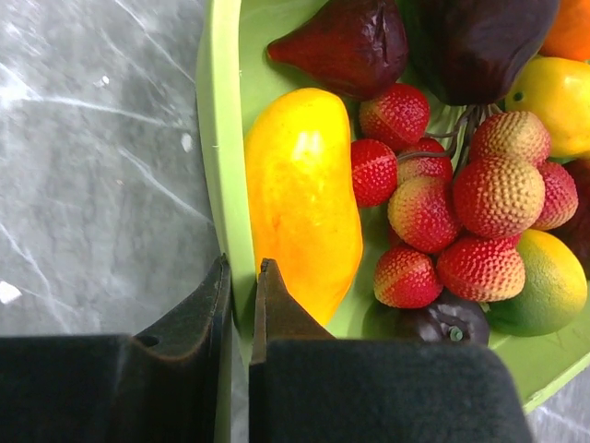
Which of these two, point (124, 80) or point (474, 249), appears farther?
point (474, 249)

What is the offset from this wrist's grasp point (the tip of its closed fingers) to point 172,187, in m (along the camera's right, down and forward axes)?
(-0.044, -0.035, 0.049)

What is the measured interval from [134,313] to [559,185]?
24.3cm

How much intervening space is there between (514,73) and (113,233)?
8.56 inches

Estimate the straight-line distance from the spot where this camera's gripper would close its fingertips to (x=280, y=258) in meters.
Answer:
0.027

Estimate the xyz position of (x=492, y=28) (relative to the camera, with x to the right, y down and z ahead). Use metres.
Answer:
(0.094, -0.092, 0.196)

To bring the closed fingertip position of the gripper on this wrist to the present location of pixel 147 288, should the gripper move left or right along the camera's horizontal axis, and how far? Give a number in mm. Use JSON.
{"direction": "left", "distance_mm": 58}

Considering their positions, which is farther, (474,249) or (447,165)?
(447,165)

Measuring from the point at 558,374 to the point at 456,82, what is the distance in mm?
183

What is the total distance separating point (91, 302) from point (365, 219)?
0.156 metres

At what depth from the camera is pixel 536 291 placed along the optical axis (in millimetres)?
252

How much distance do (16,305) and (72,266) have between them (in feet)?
0.094

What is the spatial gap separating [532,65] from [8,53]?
0.976ft

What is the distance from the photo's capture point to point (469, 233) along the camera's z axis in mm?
209

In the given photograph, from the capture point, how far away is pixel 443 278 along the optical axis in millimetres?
213

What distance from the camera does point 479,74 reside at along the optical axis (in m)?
0.209

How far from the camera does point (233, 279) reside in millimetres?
119

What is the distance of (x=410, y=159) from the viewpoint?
0.731 ft

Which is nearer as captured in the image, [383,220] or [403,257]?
[403,257]

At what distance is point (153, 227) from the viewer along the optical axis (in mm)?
195

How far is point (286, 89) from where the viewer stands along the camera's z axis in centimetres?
20.7

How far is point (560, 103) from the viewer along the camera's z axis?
0.862ft

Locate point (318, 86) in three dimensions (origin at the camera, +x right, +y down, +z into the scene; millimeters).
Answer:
(12, -72, 215)

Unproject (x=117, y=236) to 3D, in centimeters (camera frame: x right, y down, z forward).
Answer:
(-8.6, 0.7, 18.7)

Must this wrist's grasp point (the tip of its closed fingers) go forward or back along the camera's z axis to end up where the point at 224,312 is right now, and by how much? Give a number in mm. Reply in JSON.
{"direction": "back", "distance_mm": 56}

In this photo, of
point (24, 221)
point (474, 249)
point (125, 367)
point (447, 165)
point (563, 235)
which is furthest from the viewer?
point (563, 235)

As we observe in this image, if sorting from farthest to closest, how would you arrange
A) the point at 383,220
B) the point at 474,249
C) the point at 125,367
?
the point at 383,220 → the point at 474,249 → the point at 125,367
